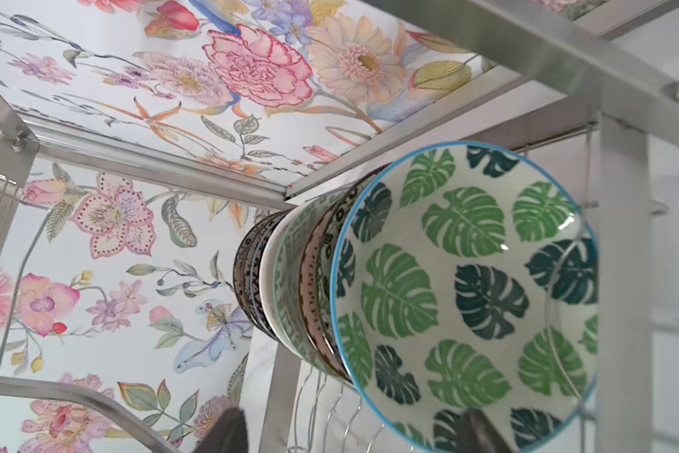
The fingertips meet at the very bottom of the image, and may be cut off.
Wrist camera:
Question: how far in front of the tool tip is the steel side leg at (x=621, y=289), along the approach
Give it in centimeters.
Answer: 5.7 cm

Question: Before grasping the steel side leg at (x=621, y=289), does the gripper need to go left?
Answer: No

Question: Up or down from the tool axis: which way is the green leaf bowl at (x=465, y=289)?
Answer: Down

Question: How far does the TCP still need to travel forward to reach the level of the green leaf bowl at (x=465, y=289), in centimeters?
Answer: 11.4 cm

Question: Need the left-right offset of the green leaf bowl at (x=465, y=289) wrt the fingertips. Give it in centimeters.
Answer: Right by 5.9 cm

